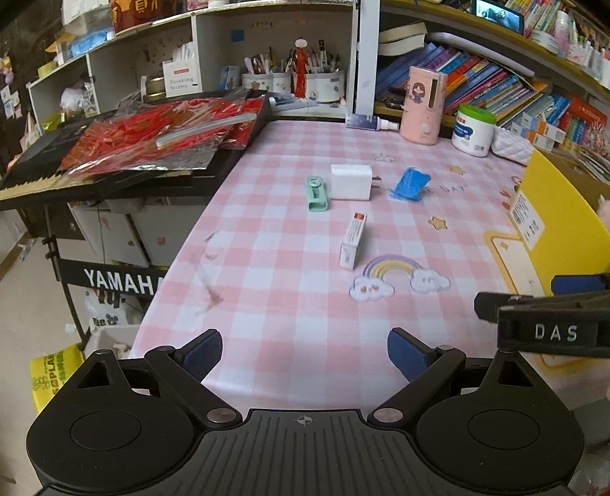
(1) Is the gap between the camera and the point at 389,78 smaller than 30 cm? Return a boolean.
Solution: False
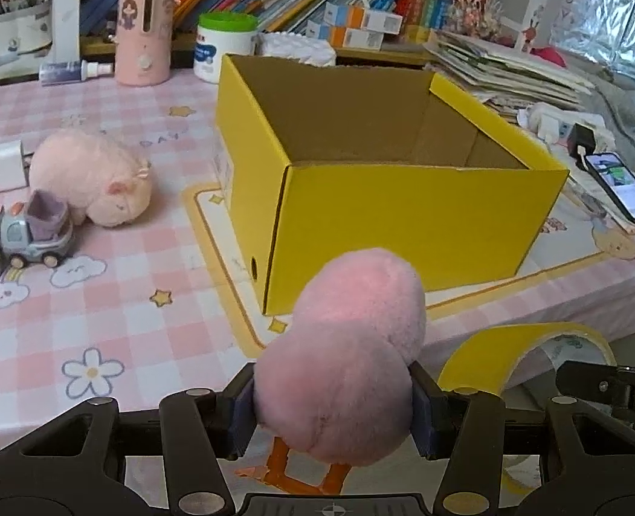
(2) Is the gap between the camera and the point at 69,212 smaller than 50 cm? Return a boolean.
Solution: True
